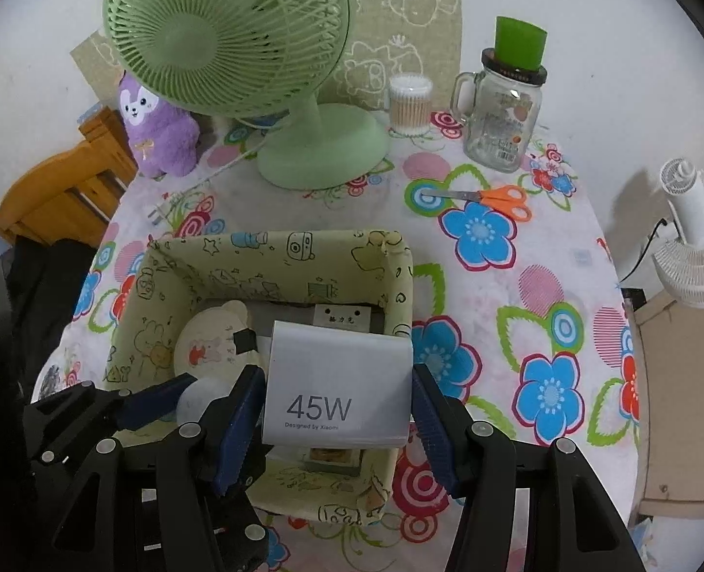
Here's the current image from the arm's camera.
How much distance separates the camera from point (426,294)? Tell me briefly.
25.9cm, roughly.
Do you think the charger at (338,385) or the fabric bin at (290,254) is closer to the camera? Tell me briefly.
That's the charger.
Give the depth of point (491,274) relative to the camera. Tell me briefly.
Point (491,274) sits about 26.1cm away.
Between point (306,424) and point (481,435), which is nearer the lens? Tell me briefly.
Point (481,435) is in front.
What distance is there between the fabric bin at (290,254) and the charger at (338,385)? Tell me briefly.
Roughly 10.6cm in a straight line.
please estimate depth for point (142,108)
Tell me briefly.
Depth: 28.5cm.
